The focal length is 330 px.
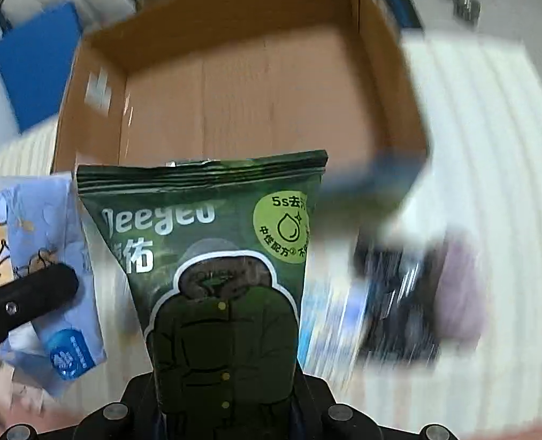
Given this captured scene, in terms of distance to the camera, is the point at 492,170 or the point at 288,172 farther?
the point at 492,170

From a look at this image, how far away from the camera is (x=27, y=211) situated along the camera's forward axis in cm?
12.1

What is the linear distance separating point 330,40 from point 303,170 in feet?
1.041

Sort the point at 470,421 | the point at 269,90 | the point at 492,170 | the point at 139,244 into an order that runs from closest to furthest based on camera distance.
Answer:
1. the point at 139,244
2. the point at 470,421
3. the point at 492,170
4. the point at 269,90

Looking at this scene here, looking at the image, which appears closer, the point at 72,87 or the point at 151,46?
the point at 72,87

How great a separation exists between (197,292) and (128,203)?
0.025m

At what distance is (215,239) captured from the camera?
0.072 m

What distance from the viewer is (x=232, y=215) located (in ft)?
0.243

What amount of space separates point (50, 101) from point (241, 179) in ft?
2.920

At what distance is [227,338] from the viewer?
0.236 feet

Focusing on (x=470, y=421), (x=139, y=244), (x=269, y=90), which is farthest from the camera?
(x=269, y=90)

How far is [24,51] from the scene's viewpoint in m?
0.622

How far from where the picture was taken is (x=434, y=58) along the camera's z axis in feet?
1.002

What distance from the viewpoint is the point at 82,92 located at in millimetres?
303

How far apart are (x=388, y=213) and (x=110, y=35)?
1.244 feet

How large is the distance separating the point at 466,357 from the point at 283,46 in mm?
359

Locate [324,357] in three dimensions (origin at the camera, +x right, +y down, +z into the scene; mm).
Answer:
(47, 113, 258)

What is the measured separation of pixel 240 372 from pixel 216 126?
0.290 meters

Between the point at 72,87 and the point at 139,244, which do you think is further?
the point at 72,87

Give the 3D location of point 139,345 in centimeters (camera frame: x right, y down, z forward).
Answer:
(-12.8, 12.3, 29.2)

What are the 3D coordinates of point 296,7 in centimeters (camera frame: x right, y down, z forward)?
(3.8, -25.5, 33.6)

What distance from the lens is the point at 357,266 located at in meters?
0.272

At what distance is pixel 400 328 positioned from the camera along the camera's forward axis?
25.2 centimetres
